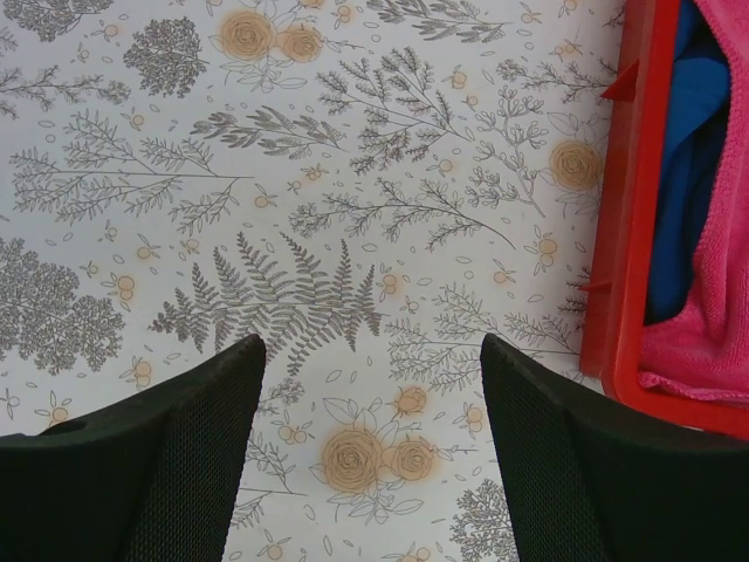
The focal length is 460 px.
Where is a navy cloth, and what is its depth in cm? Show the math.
Pixel: (700, 82)
Edge pixels: (673, 316), (708, 28)
Apparent span = sqrt((708 - 673)**2 + (316 - 28)**2) = 290 px
Real span ~ 17.3 cm
Depth = focal length * real span / apparent span = 460 * 17.3 / 290 = 27.4 cm
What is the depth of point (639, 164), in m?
0.259
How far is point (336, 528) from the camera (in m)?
0.303
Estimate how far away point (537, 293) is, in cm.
32.6
